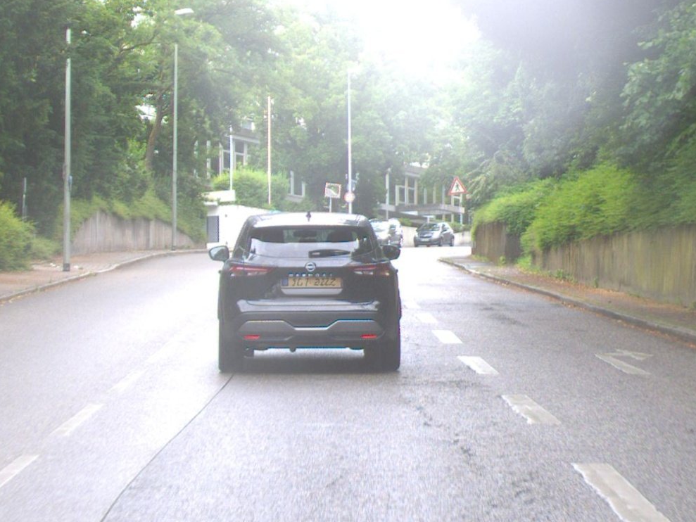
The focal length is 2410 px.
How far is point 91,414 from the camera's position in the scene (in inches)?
791

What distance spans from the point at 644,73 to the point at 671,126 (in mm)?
5019

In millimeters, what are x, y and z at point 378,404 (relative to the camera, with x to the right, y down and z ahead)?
(262, 1211, 20588)

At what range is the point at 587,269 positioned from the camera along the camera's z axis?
5863 cm

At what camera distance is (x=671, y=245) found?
43.9 meters

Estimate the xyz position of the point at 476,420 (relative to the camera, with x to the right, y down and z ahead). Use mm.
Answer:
(1009, 1242, 18925)

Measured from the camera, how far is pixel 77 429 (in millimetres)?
18477

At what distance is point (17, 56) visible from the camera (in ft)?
165

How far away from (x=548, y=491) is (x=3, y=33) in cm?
3719

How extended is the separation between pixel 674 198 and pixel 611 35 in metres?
3.37

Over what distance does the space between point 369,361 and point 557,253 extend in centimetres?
4297

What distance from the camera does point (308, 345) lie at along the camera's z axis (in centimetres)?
2317

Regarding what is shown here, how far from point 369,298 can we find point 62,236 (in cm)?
5722

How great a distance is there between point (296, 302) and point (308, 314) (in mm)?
160

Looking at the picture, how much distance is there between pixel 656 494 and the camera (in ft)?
45.0

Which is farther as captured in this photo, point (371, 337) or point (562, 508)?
point (371, 337)

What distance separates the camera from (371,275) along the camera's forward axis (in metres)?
23.1

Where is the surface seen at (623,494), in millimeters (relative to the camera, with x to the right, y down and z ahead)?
(1567, 1315, 13731)

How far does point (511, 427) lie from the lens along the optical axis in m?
18.2
